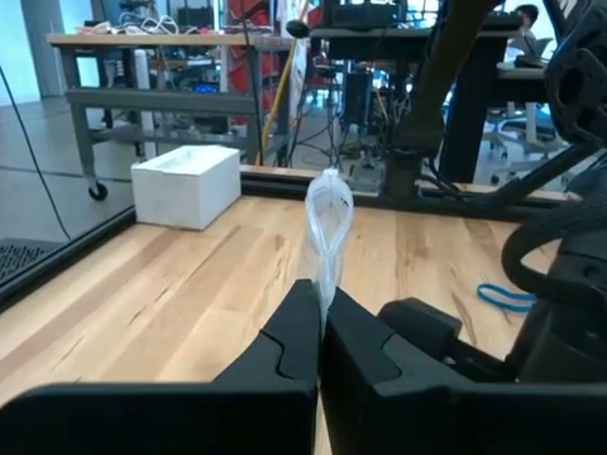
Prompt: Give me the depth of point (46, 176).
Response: 313.2 centimeters

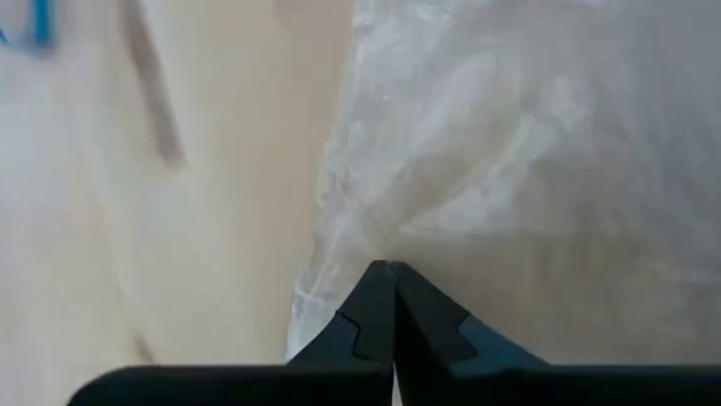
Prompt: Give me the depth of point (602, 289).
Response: 9.3 centimeters

